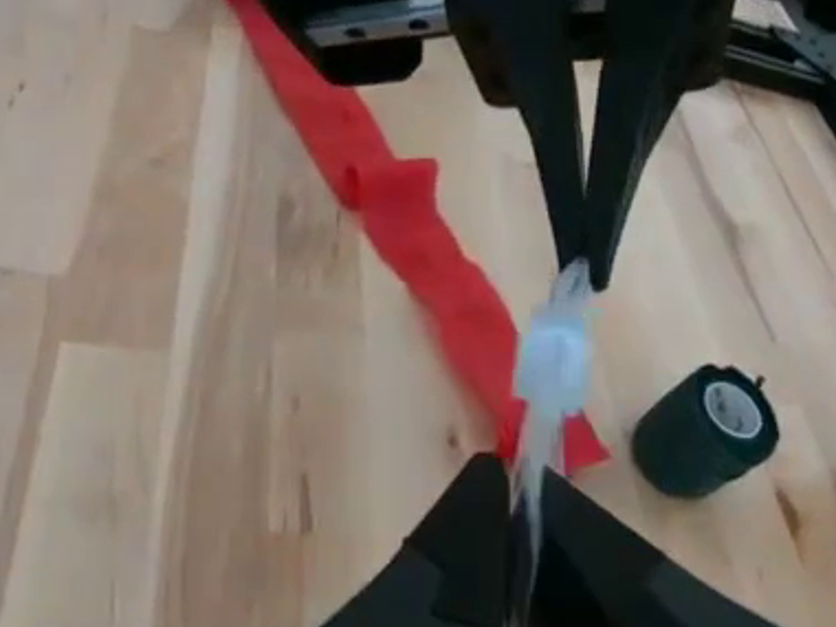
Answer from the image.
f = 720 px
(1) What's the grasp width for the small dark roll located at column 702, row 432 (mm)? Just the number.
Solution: 49
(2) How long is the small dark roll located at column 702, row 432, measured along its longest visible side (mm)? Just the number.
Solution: 69
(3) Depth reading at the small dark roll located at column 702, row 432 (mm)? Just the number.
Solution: 324
